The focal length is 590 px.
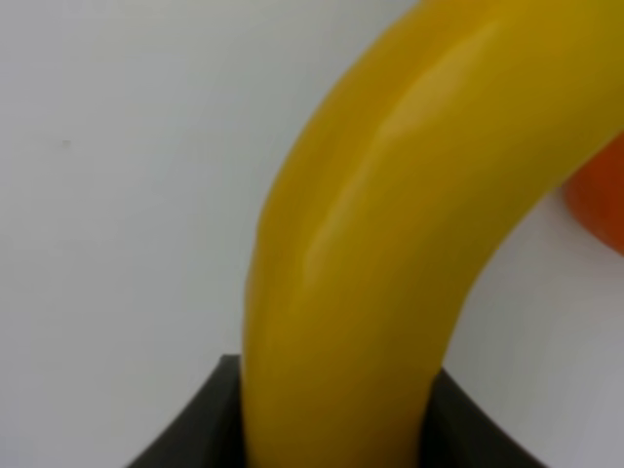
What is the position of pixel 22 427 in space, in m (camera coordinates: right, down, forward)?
(-0.044, 0.029, 0.089)

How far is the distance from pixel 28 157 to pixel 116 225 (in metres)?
0.034

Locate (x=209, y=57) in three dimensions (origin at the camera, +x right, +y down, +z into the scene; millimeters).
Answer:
(-33, -57, 187)

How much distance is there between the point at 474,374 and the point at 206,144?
0.453ft

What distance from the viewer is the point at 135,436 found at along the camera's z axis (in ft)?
0.722

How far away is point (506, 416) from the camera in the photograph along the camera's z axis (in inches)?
9.63

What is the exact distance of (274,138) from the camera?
0.197 meters

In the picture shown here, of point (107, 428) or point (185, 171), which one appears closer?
point (107, 428)

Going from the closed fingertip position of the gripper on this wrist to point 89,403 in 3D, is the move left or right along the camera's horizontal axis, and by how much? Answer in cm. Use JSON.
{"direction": "left", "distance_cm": 4.3}

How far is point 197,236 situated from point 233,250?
0.52 inches

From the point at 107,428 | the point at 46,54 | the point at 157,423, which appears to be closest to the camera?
the point at 107,428

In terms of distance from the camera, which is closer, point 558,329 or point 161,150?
point 161,150

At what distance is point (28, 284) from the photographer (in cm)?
19.9

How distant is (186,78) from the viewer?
0.188 metres

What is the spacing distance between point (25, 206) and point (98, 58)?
53 millimetres

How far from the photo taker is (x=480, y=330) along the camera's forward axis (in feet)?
0.758

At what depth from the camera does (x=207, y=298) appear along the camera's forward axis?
0.687ft

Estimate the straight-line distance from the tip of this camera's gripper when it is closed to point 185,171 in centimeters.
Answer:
10.4

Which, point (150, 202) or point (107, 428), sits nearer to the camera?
point (107, 428)

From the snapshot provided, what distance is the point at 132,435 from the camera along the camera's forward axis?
218mm

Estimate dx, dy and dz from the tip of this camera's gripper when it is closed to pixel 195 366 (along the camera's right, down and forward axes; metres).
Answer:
(-0.047, 0.016, 0.096)

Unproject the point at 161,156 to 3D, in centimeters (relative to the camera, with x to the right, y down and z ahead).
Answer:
(-5.0, -2.7, 19.3)

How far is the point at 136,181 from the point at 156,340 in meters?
0.058

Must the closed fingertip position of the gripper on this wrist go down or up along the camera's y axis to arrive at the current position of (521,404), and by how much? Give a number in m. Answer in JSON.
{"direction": "down", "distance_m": 0.038}

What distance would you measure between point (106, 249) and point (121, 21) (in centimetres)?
7.3

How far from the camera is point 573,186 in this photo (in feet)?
0.598

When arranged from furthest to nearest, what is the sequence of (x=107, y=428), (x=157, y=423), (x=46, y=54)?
(x=157, y=423) → (x=46, y=54) → (x=107, y=428)
